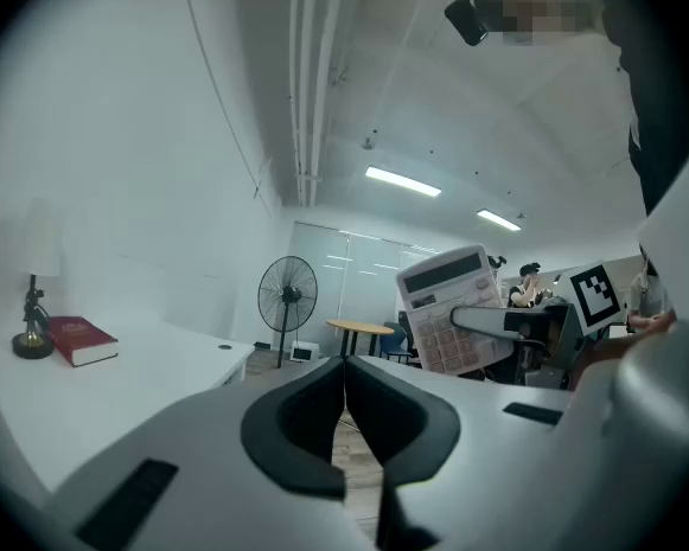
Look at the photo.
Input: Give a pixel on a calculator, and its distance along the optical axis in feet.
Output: (441, 289), 0.7 ft
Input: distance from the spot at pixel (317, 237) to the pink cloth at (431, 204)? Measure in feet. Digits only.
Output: not in frame
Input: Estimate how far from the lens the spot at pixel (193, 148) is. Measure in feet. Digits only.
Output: 2.2
